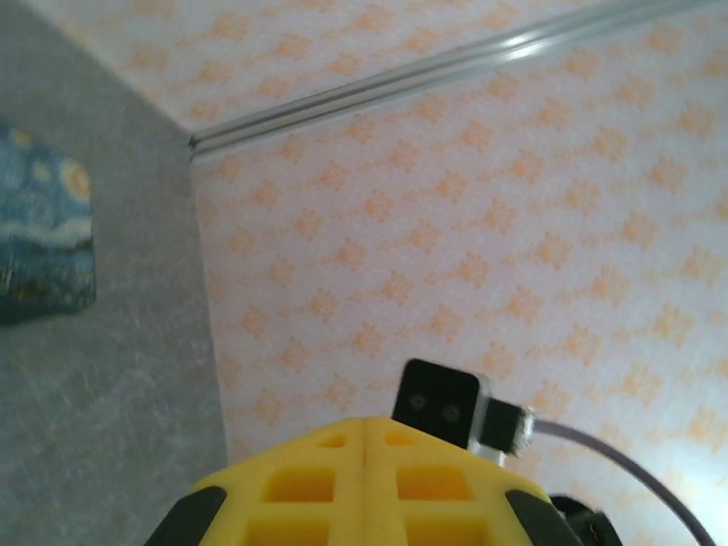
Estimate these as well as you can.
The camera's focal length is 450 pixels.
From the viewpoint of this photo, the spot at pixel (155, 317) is 21.7 inches away.
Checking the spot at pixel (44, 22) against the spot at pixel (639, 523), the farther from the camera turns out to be the spot at pixel (639, 523).
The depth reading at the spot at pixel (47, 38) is 19.0 inches.
